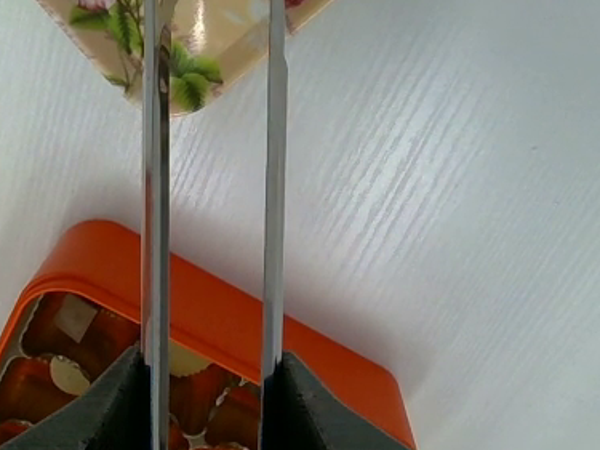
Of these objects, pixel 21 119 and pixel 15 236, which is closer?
pixel 21 119

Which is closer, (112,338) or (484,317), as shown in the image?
(112,338)

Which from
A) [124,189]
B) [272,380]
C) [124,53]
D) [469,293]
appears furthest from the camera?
[469,293]

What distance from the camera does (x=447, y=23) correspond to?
24.5 cm

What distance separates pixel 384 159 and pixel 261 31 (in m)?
0.071

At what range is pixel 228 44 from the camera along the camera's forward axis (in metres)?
0.241

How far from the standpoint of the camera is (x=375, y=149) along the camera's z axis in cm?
26.3

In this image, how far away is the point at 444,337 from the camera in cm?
30.0

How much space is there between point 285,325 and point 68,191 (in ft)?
0.371

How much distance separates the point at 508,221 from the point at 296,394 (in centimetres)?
19.3

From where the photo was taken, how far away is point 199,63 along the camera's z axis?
0.242 m

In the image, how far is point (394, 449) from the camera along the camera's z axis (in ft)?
0.284

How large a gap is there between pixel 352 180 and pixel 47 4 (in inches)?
5.30

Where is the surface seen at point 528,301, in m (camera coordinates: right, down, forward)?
(0.102, 0.035, 0.294)

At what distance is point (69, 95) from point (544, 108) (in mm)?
187

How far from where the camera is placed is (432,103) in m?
0.257

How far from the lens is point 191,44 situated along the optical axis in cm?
24.0

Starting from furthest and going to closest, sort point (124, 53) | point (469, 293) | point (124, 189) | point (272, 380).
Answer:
point (469, 293) > point (124, 189) > point (124, 53) > point (272, 380)

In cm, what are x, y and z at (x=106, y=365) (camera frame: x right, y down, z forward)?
(-8.0, 5.8, 24.8)

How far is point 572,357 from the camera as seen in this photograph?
30.8cm

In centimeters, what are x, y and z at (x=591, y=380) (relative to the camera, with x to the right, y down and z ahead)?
(13.9, 7.5, 31.4)

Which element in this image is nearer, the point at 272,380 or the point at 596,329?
the point at 272,380
